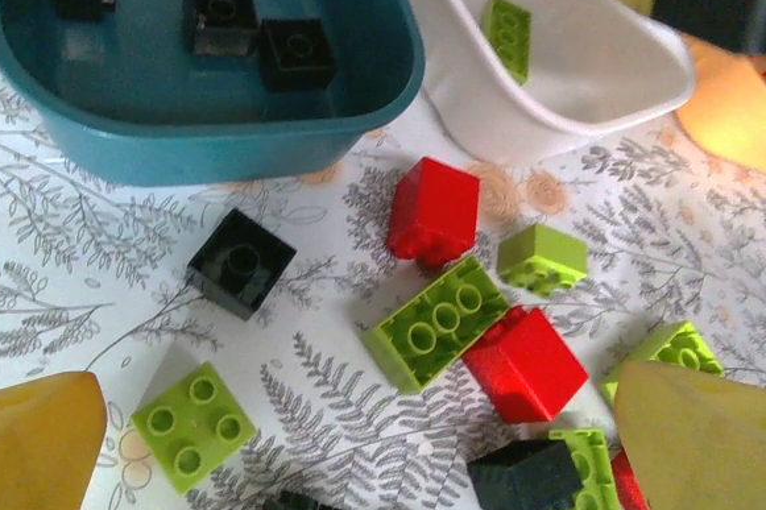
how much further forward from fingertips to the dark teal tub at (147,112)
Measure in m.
0.161 m.
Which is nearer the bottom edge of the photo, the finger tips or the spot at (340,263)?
The finger tips.
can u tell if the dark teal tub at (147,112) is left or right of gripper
Left.
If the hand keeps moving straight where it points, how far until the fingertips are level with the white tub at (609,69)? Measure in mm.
284 mm.
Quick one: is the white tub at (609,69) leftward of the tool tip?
No.
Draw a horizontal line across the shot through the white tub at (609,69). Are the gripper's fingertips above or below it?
Below.
